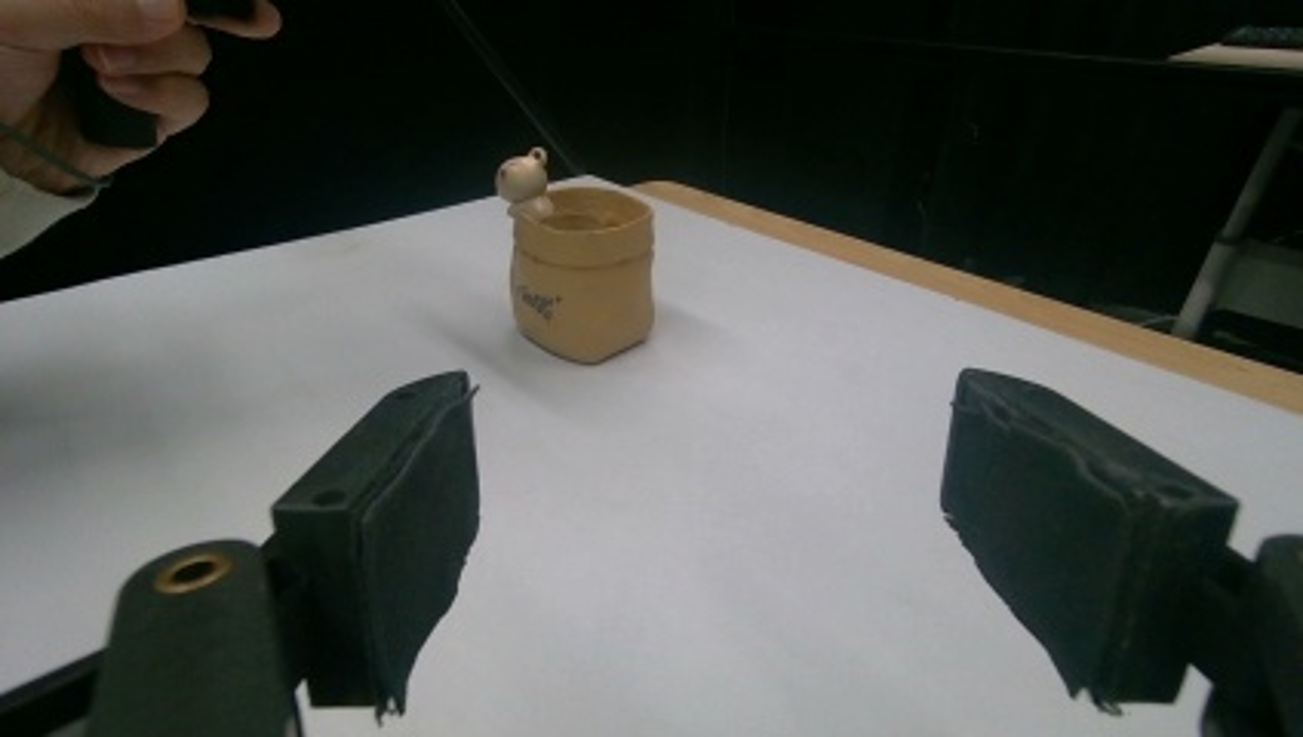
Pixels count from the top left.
- I'd like to know the width of the small tan pot. No need to be exact. Reply in plain English.
- Edge to edge, the small tan pot spans 8 cm.
- The small tan pot is how far from the camera? No need to be exact. Reply in plain English.
- In camera coordinates, the small tan pot has a depth of 34 cm.
